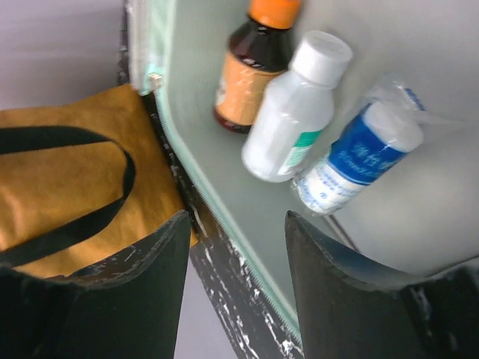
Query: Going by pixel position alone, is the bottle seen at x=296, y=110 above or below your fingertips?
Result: above
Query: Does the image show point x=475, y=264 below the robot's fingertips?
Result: yes
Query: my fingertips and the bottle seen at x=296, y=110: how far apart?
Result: 0.075 metres
